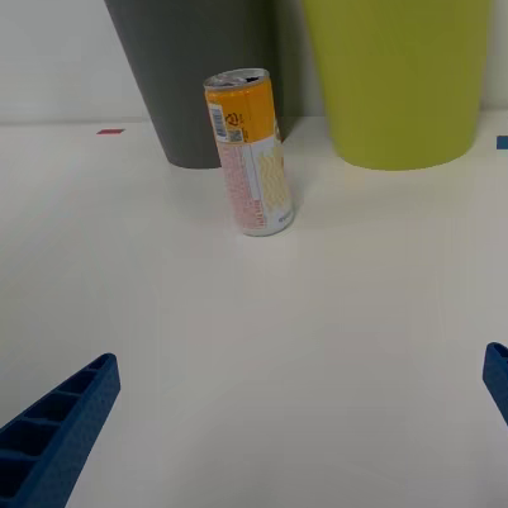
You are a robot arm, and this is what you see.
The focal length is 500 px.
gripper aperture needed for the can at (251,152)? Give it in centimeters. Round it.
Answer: 5 centimeters
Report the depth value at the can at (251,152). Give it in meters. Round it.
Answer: 0.39 meters
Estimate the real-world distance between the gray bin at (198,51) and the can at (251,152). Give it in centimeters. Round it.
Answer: 17 centimeters
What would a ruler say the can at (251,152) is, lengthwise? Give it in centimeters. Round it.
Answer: 14 centimeters
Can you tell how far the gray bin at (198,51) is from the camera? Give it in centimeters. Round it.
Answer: 50 centimeters
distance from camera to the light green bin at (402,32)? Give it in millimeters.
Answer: 430 millimeters
